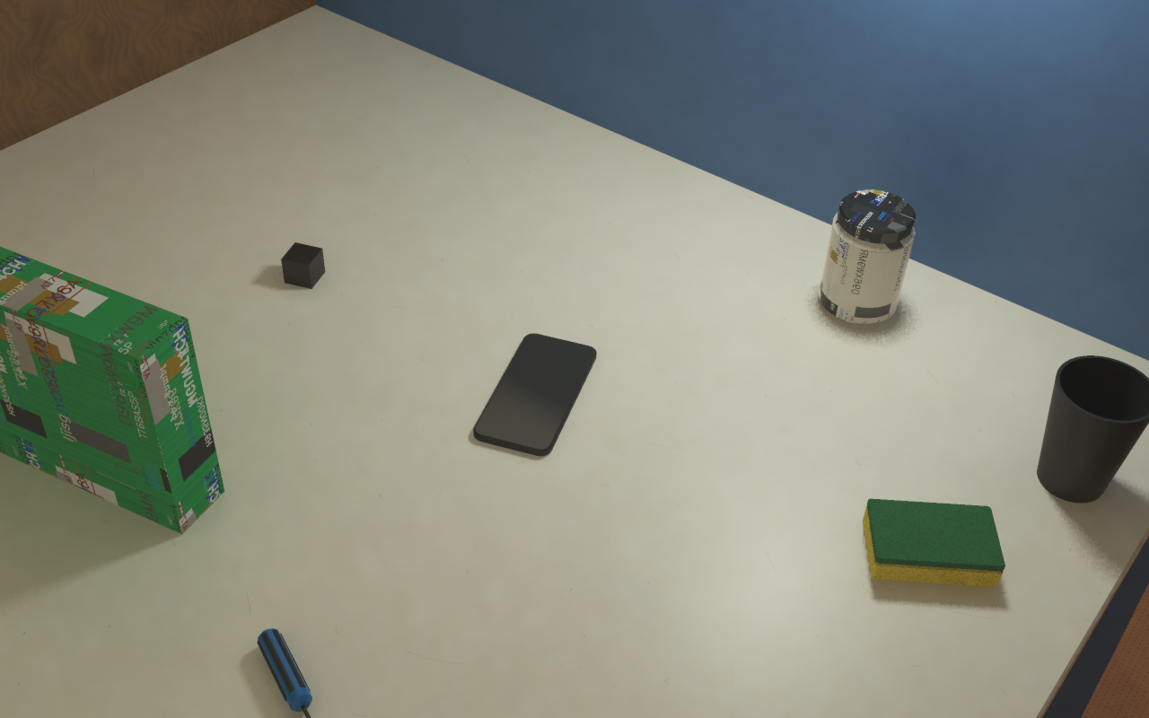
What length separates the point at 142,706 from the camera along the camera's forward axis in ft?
3.02

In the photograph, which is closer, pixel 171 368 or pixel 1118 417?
pixel 171 368

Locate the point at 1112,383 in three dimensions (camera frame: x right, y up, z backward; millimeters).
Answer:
(450, -21, -1084)

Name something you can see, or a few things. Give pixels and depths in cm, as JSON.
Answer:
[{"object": "jar", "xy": [867, 257], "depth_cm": 120.9}, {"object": "phone", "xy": [535, 395], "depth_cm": 116.5}]

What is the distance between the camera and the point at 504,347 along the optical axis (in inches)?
48.25

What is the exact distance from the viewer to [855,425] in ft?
3.80

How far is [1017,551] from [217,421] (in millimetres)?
687

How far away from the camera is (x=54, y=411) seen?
101.7 centimetres

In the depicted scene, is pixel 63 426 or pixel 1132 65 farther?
pixel 1132 65

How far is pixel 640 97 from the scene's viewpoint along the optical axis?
1.47 metres

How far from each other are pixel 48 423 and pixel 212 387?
16.9 centimetres

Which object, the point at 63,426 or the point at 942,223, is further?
the point at 942,223

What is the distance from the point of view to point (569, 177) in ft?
4.76

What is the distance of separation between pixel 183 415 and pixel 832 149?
716 mm

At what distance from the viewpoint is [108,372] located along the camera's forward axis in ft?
3.10

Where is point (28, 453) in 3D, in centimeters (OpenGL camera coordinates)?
(-45.5, -7.9, -107.9)

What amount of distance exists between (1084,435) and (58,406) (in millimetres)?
812

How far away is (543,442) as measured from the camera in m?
1.12
